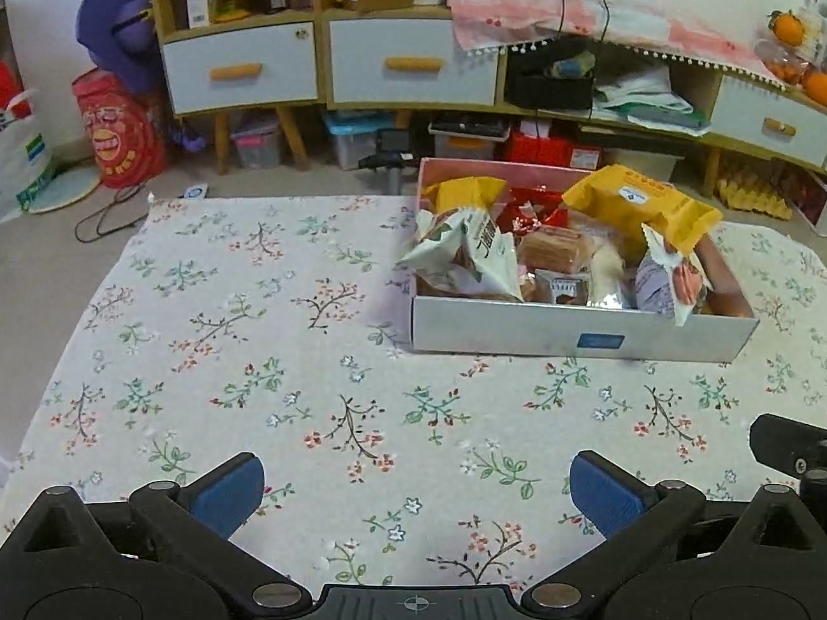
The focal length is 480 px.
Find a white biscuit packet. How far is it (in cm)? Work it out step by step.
Pixel: (461, 253)
Opposite edges: (410, 248), (516, 256)
Size in pixels = √((516 - 410)² + (256 - 248)²) = 106 px
Physical size ≈ 6.7 cm
Distance from the camera = focal length · physical size / size in pixels = 480 · 6.7 / 106 = 30.3 cm
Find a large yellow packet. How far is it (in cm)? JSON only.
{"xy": [624, 199], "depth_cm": 31.7}
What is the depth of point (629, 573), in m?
0.064
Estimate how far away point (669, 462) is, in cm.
25.6
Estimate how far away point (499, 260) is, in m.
0.287
